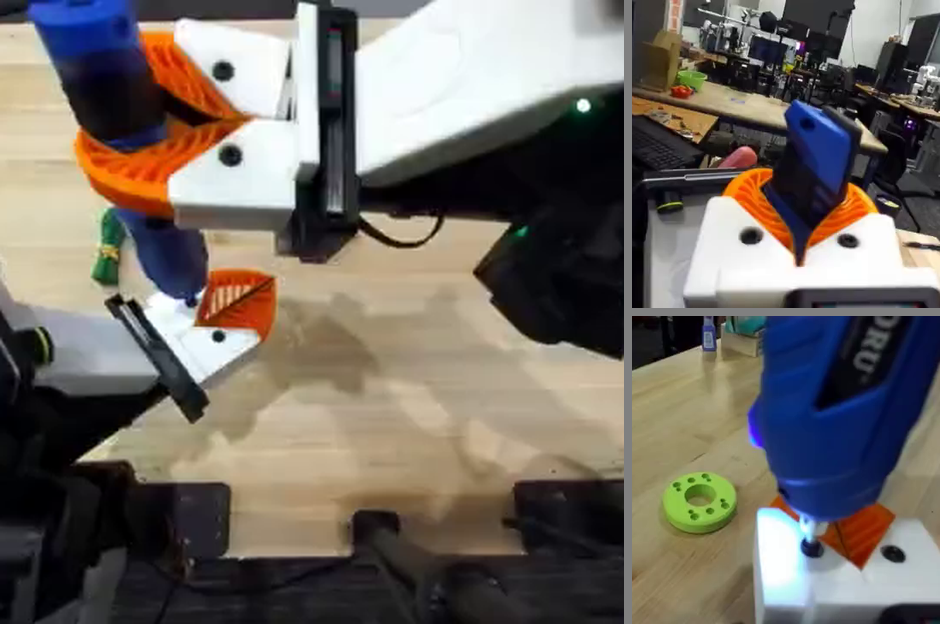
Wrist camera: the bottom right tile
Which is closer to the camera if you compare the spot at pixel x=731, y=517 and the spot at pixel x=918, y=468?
The spot at pixel x=731, y=517.
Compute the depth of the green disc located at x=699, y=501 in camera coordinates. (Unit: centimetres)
About 38.2 centimetres.
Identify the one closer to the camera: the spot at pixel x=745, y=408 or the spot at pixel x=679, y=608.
The spot at pixel x=679, y=608.
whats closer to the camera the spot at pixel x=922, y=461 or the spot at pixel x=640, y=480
The spot at pixel x=640, y=480.
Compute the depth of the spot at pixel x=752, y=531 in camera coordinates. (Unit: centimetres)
About 36.2 centimetres.
